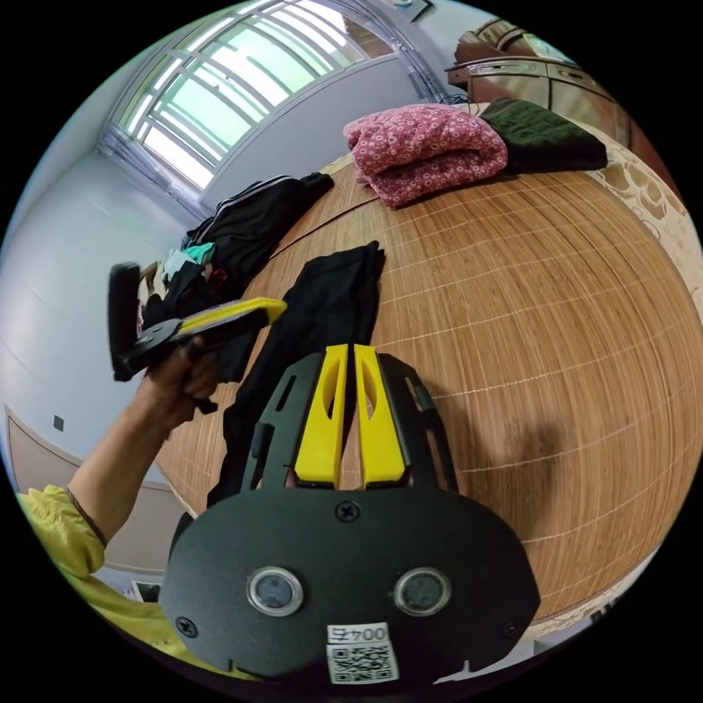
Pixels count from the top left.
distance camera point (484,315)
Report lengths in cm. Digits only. 20.5
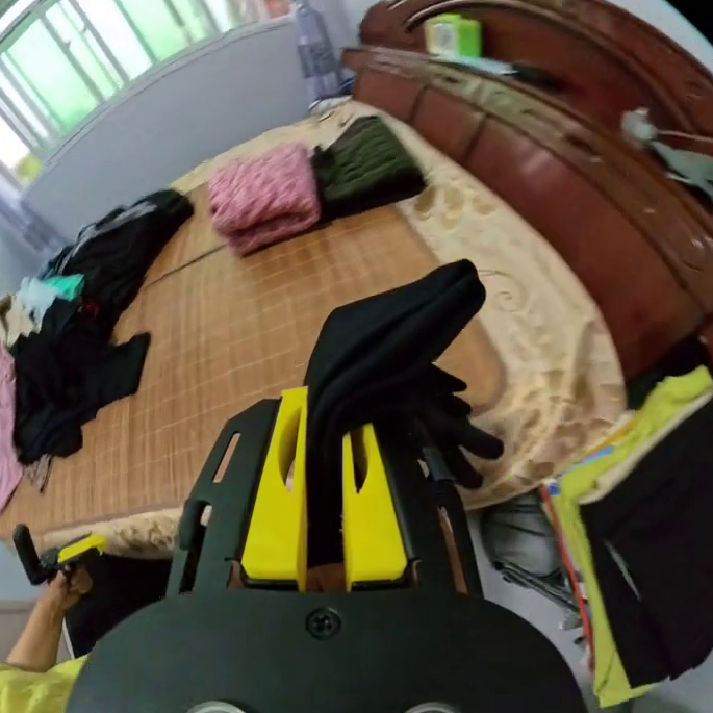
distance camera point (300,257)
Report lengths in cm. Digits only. 79.2
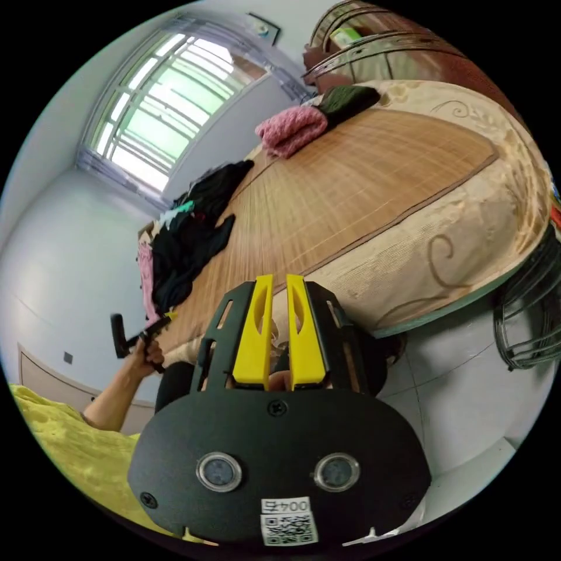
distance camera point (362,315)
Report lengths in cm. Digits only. 26.8
